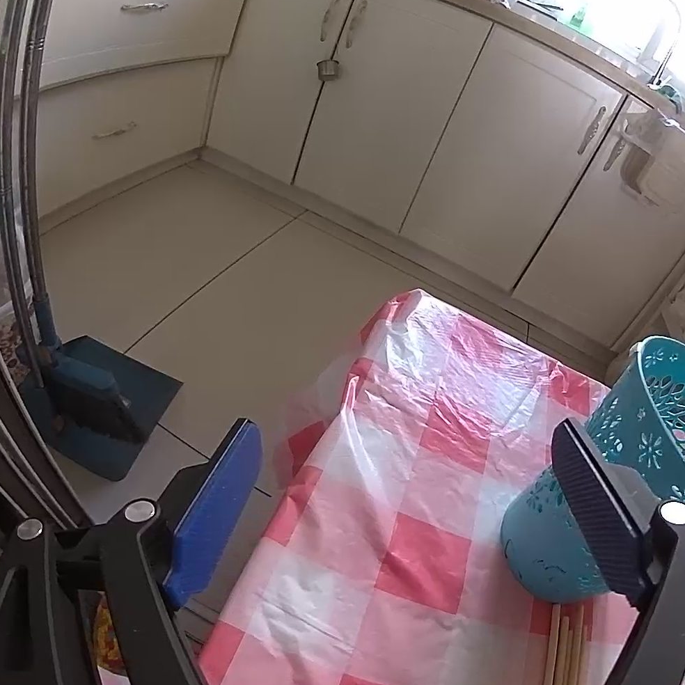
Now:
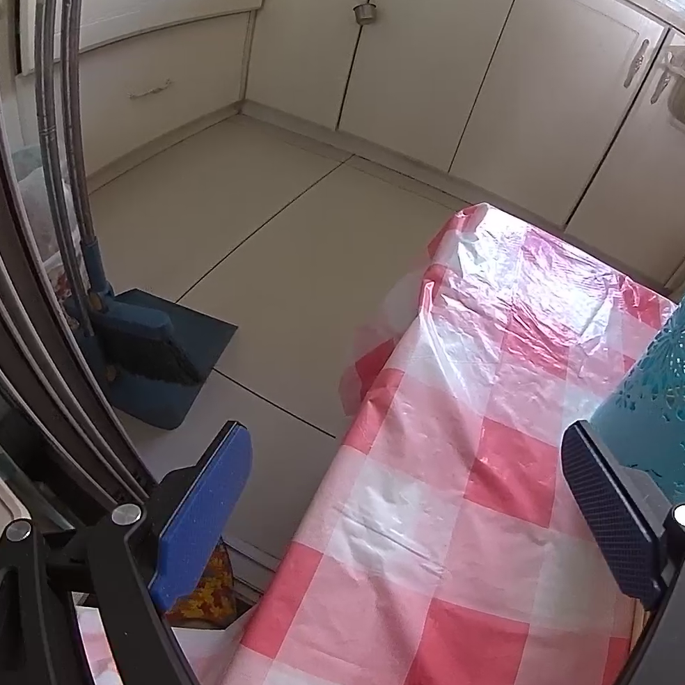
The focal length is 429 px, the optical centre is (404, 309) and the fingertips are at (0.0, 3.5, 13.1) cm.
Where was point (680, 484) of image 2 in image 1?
[585, 579]
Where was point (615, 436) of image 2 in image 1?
[524, 532]
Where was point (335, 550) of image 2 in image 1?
[256, 630]
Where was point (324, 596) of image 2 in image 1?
[245, 669]
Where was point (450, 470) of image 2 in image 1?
[362, 562]
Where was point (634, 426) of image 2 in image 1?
[541, 527]
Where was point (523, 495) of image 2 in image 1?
[432, 585]
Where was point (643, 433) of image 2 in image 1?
[549, 534]
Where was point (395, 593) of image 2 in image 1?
[309, 668]
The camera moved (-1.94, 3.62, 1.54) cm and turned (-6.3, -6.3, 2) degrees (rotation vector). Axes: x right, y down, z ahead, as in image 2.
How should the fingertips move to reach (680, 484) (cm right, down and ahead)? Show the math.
Match in image 1: (585, 579)
Lens distortion: too large to triangulate
Depth ≈ 18.9 cm
Right of the camera ≈ 15.5 cm
Down from the camera ≈ 9.8 cm
Offset = (right, down, depth) - fingertips = (15.5, 9.8, 18.9) - (0.0, 3.5, 13.1) = (15.5, 6.3, 5.8) cm
Between the fingers? no
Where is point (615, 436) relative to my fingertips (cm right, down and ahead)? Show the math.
Match in image 1: (524, 532)
Lens distortion: too large to triangulate
Depth ≈ 23.0 cm
Right of the camera ≈ 12.8 cm
Down from the camera ≈ 7.7 cm
Offset = (right, down, depth) - fingertips = (12.8, 7.7, 23.0) - (0.0, 3.5, 13.1) = (12.8, 4.2, 9.9) cm
Between the fingers? no
